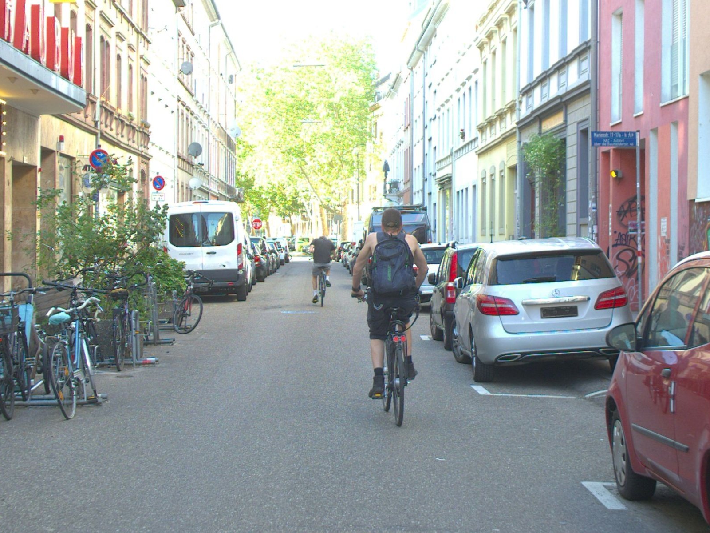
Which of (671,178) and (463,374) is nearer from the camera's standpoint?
(463,374)

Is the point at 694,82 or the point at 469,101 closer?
the point at 694,82

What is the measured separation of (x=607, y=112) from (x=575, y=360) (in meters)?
14.8

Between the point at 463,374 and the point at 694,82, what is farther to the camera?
the point at 694,82

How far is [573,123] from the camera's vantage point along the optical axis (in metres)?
35.5

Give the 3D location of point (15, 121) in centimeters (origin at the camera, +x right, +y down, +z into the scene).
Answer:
(-655, -278, 2921)

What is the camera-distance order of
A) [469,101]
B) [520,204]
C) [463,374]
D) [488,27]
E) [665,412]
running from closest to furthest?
[665,412] → [463,374] → [520,204] → [488,27] → [469,101]

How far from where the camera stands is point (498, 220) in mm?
50949

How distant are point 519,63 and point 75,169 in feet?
48.6

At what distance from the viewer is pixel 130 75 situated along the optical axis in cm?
4827

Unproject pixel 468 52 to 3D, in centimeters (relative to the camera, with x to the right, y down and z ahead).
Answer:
(461, -863, 6171)

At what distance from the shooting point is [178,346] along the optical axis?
21976mm

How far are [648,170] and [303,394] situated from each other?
15.8 meters

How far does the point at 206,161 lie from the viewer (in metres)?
75.2

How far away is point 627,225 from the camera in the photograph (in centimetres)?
2912

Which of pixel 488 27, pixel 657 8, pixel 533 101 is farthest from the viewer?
pixel 488 27

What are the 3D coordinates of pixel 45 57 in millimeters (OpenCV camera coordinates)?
(-5494, -3687, 26833)

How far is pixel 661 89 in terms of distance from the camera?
26.0 m

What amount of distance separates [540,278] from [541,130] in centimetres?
2468

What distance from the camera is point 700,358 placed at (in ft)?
24.2

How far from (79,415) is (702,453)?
719 centimetres

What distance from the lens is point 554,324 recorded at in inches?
641

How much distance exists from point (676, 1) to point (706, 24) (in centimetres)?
274
